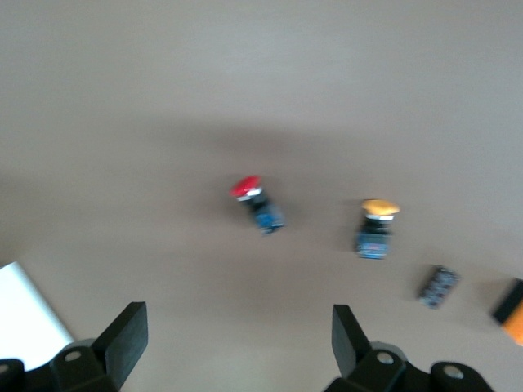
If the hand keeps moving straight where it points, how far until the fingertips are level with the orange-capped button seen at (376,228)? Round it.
About 0.27 metres.

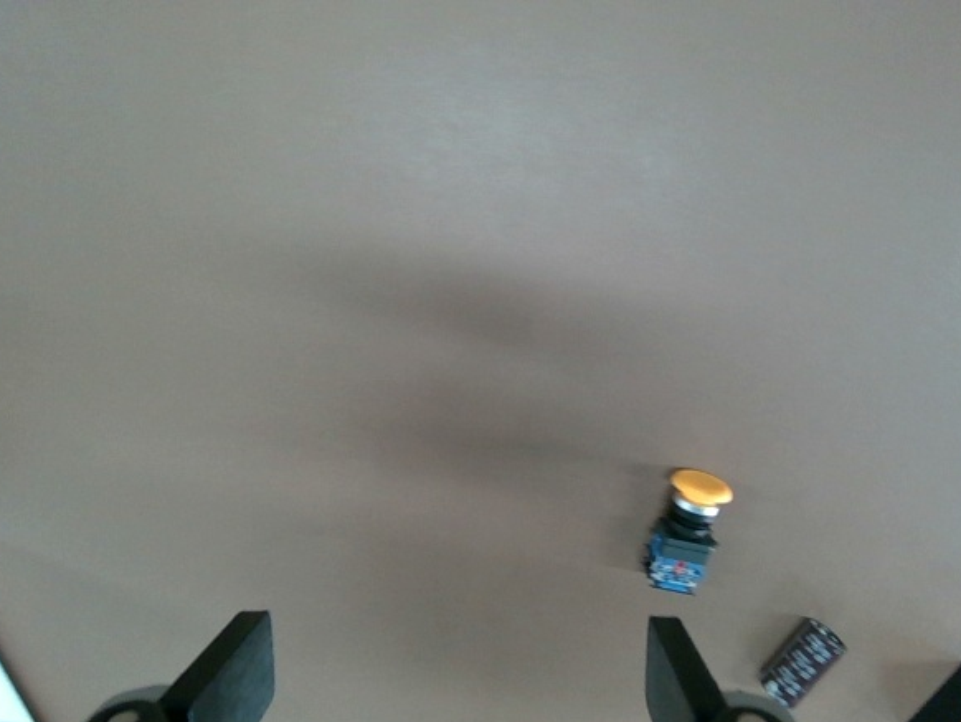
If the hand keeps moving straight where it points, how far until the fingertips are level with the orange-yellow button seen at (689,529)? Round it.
About 0.25 metres.

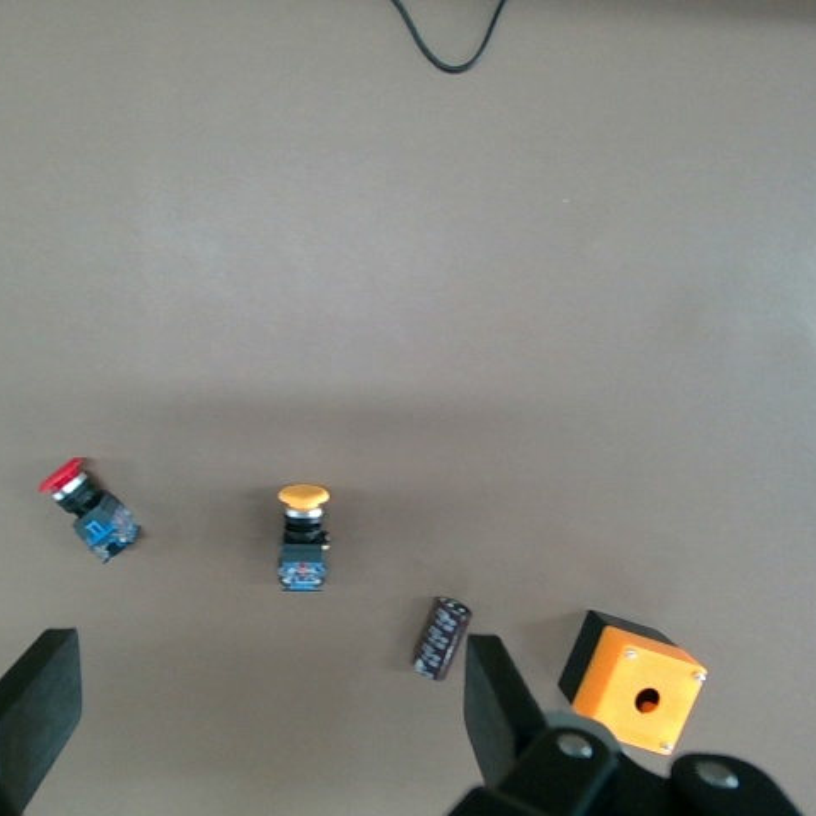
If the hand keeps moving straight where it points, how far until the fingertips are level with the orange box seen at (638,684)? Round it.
About 0.31 metres.

